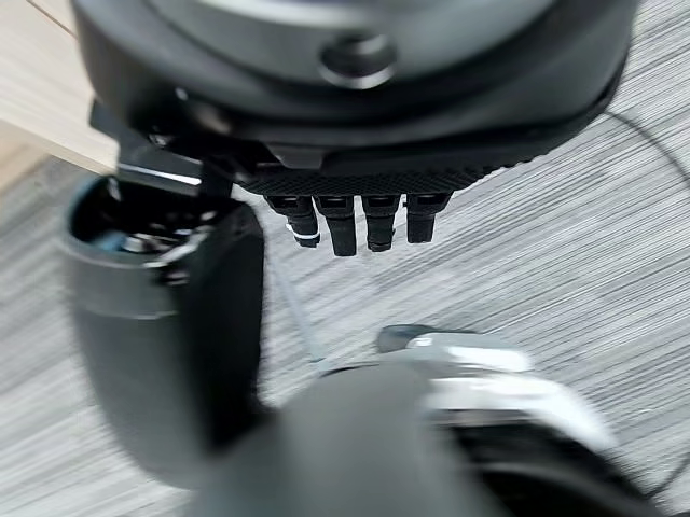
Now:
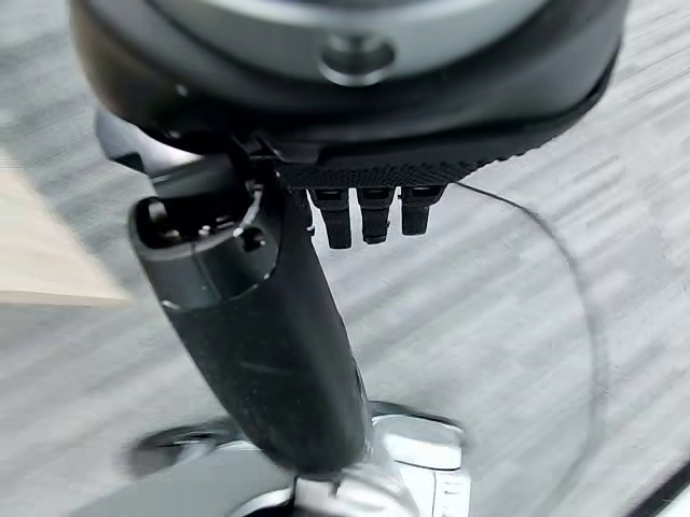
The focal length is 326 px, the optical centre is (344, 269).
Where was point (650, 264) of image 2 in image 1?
out of view
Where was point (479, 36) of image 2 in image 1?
on the gripper
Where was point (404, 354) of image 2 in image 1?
[464, 275]
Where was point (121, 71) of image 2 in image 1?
on the gripper
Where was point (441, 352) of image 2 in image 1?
[508, 276]
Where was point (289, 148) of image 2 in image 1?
on the gripper
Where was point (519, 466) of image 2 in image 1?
[609, 419]
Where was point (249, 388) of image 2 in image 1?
on the gripper
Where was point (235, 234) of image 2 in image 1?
moved
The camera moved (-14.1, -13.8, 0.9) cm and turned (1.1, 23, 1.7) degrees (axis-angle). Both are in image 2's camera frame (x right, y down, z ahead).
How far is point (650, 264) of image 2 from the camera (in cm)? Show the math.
Same point in image 1: out of view, so can't triangulate
Depth ≈ 69.9 cm
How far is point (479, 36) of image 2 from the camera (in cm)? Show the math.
Same point in image 1: it moves with the camera, so can't triangulate
Depth ≈ 4.5 cm
